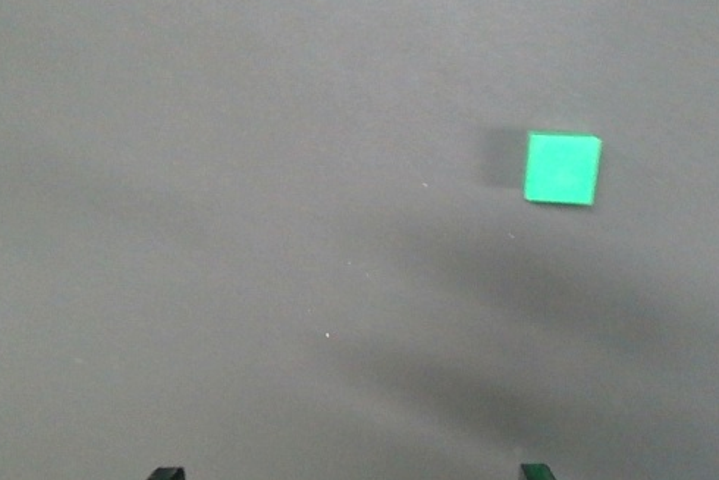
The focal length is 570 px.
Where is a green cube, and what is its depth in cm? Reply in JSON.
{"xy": [559, 157], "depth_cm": 30.6}
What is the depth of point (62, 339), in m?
0.435
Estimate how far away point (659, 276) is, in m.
0.348
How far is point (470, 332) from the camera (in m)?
0.379
